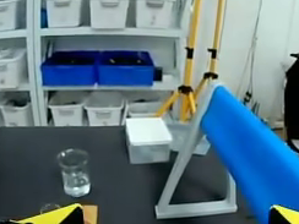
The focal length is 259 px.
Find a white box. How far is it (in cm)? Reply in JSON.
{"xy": [149, 139], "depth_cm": 62.9}
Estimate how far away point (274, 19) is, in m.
2.480
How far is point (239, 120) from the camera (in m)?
0.297
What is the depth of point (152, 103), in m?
2.277
